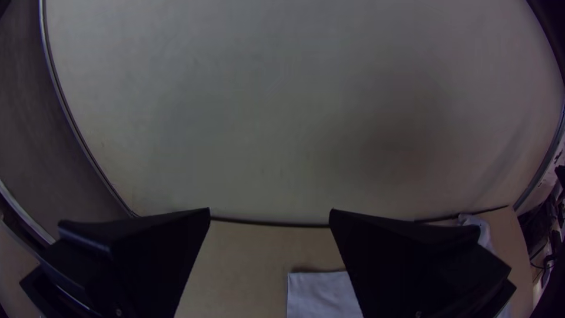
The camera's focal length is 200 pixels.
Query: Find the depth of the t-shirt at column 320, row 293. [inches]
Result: 11.6 in.
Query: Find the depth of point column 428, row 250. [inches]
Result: 1.5 in.
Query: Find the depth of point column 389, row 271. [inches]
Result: 2.1 in.
